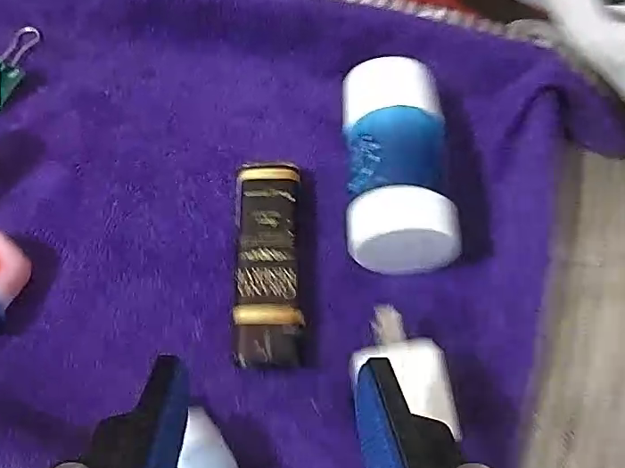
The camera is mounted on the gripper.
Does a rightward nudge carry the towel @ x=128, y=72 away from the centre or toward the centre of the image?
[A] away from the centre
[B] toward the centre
[B]
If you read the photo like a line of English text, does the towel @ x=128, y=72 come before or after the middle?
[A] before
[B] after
[A]
